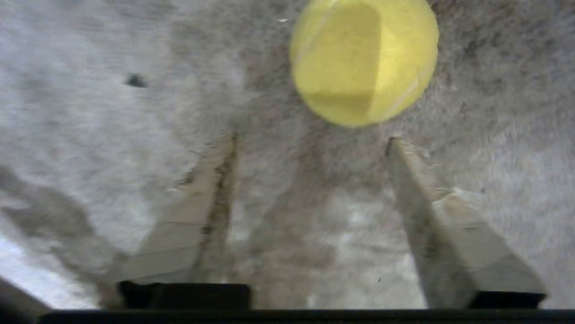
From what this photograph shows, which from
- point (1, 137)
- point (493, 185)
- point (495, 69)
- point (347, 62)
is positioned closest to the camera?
point (347, 62)

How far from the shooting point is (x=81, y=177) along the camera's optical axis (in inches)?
13.13

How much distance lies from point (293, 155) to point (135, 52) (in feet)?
0.47

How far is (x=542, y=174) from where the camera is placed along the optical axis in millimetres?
185

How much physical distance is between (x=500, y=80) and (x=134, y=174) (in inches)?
12.59

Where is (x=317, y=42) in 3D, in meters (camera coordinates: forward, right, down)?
(0.125, 0.012, -0.052)

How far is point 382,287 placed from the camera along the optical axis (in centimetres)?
29.3

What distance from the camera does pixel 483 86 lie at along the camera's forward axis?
0.17 metres

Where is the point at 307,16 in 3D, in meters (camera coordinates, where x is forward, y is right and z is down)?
(0.127, 0.007, -0.064)

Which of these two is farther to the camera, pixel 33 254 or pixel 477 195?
pixel 33 254

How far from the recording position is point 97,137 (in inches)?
11.29

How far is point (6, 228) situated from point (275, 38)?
0.58 m

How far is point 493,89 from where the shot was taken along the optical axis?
16.6 cm

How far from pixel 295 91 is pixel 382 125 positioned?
0.06 meters

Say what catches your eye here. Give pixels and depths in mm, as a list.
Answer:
- loose tennis ball (364, 60): 121 mm

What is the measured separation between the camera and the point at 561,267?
0.22 metres

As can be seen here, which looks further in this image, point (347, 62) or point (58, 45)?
point (58, 45)

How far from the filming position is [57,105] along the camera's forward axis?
276 mm
